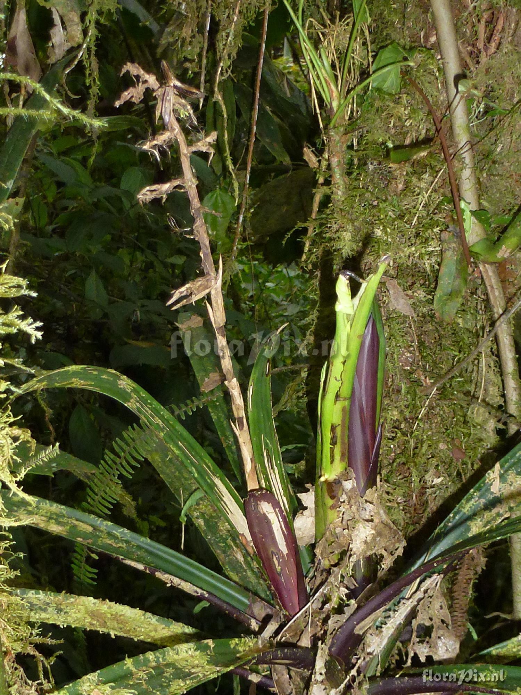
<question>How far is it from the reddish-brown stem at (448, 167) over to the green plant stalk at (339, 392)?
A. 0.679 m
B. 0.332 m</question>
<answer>B</answer>
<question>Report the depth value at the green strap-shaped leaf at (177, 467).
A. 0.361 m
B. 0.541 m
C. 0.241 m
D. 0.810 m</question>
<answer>D</answer>
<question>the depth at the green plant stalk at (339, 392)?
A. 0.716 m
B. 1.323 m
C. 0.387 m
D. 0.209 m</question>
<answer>A</answer>
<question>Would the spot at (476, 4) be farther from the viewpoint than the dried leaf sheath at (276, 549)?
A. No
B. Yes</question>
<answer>B</answer>
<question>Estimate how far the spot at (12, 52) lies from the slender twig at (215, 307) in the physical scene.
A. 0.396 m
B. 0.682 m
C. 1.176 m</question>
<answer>A</answer>
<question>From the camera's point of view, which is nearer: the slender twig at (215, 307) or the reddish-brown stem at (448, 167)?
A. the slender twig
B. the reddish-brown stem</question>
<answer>A</answer>
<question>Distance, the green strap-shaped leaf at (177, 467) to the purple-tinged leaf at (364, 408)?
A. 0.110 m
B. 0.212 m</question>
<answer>B</answer>
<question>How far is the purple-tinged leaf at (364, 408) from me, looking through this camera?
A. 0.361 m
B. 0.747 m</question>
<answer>B</answer>
